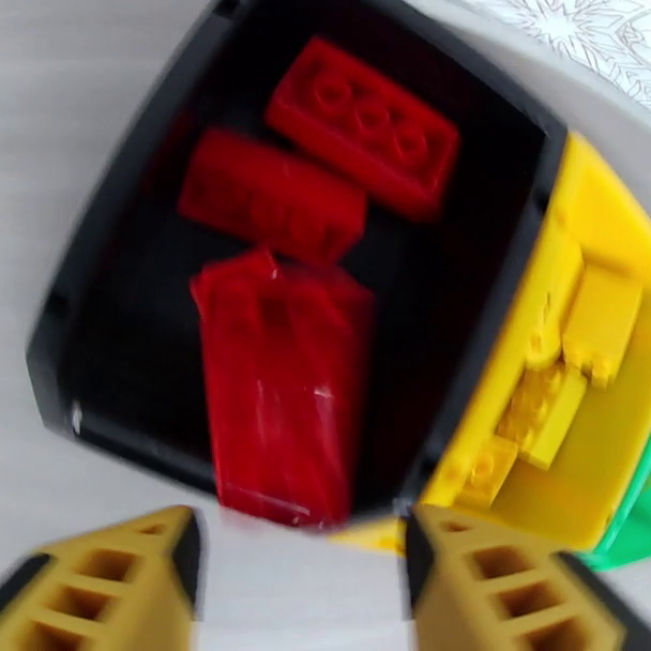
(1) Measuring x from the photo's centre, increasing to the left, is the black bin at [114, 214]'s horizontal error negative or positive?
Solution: Positive
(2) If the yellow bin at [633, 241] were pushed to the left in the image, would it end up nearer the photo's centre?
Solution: Yes
